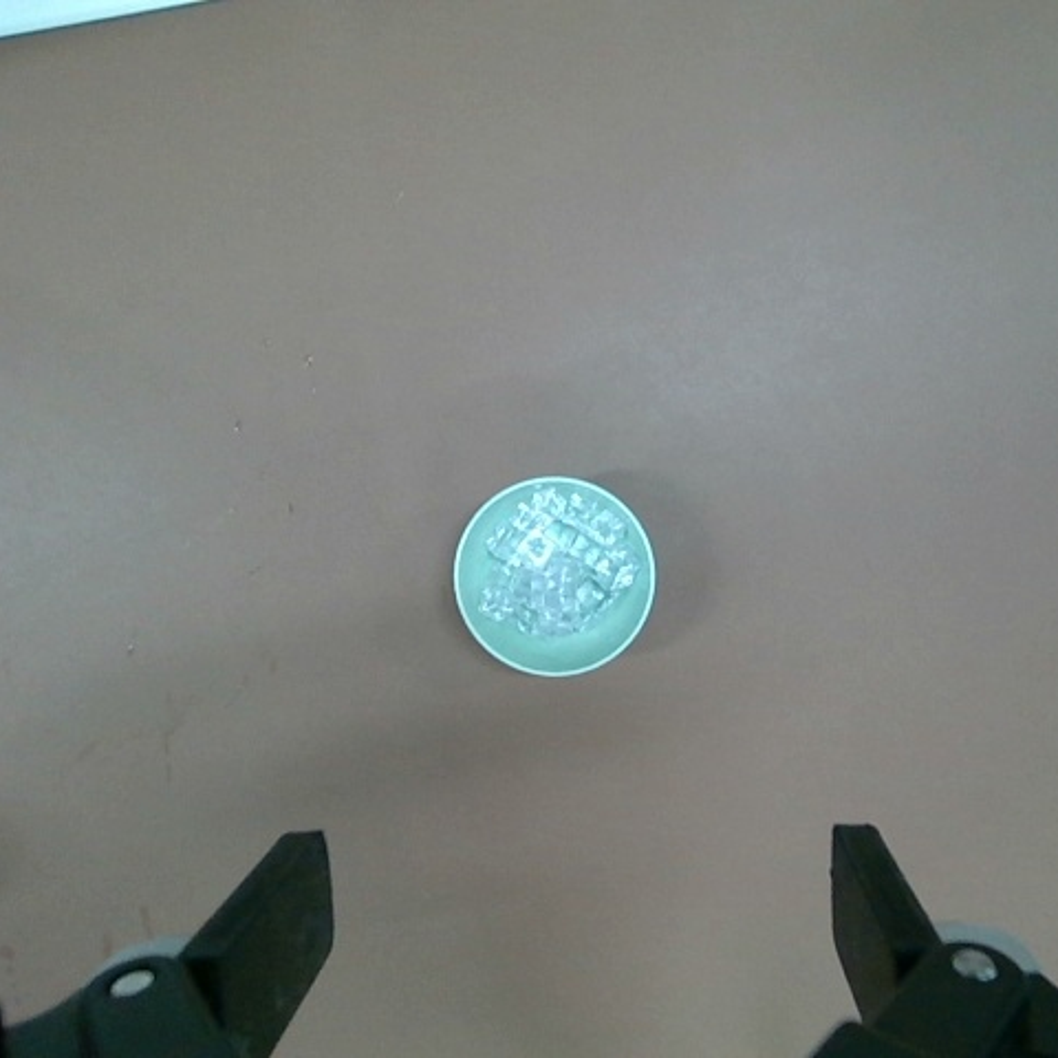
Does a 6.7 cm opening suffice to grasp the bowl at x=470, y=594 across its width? No.
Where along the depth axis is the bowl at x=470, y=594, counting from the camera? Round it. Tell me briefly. It's roughly 58 cm from the lens.
